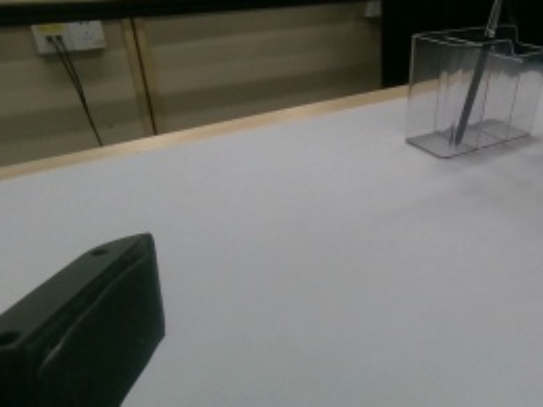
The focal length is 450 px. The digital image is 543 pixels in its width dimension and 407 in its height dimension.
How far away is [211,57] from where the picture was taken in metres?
1.576

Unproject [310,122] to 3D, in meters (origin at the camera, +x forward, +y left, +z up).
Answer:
(0.502, -0.044, 0.089)

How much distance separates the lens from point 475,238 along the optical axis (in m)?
0.286

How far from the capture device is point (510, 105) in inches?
15.83

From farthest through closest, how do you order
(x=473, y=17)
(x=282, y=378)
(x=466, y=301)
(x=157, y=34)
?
1. (x=157, y=34)
2. (x=473, y=17)
3. (x=466, y=301)
4. (x=282, y=378)

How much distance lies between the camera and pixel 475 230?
0.966ft

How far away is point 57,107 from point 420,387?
4.763 ft

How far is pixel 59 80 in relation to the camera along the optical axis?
1.393 meters

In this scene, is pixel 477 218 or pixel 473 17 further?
pixel 473 17

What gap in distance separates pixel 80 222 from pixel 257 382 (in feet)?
0.655

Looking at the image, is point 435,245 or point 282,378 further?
point 435,245

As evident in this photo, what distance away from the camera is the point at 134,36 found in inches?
56.74

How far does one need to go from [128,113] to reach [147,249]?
1529 mm

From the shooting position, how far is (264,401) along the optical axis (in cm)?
19.3

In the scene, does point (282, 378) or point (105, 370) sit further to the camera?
point (282, 378)

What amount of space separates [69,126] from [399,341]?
1440mm

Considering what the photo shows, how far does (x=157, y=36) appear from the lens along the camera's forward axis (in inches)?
57.99

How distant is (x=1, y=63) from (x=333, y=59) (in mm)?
1086

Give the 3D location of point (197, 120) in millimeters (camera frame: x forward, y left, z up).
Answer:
(1647, 252, 291)

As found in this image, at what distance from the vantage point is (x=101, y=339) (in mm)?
73

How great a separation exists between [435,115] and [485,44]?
0.071 metres

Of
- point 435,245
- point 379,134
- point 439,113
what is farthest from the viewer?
point 379,134

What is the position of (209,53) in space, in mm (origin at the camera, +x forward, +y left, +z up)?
(1567, 198, 499)
